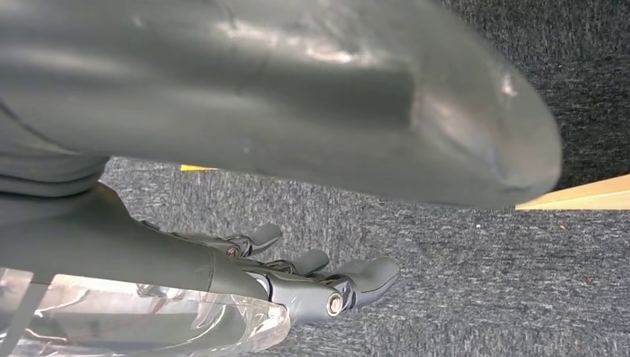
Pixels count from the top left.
Not the pixel distance, the real one: how far is the spot at [362, 201] from the spot at [530, 72], in inches? Tell me briefly.
Answer:
About 12.7 inches.
Depth estimate for the spot at [505, 47], please. I need it in inches. Answer in a sentence.
Answer:
The spot at [505, 47] sits about 19.3 inches away.
Please tell me the depth of the spot at [530, 72] as seen from the camera. I need it in inches. Tell me briefly.
Answer:
Looks like 18.8 inches.
the depth at the spot at [362, 201], in inches? Answer in a sentence.
Answer:
I'd estimate 21.5 inches.
